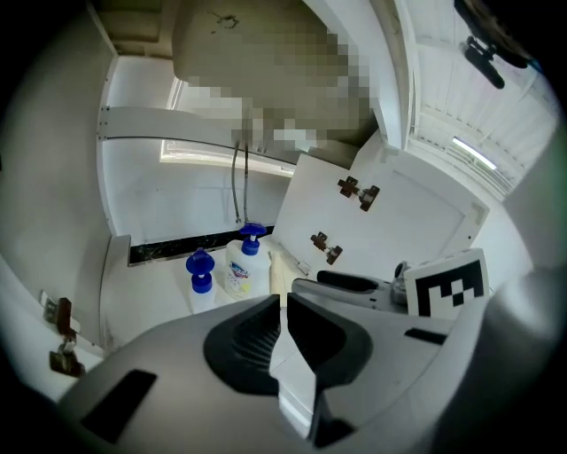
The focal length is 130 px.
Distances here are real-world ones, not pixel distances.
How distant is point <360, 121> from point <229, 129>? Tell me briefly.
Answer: Close to 0.386 metres.
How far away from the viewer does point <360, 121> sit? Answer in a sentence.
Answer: I'd estimate 0.216 metres.
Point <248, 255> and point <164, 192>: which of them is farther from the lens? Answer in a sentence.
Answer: Point <164, 192> is further away.
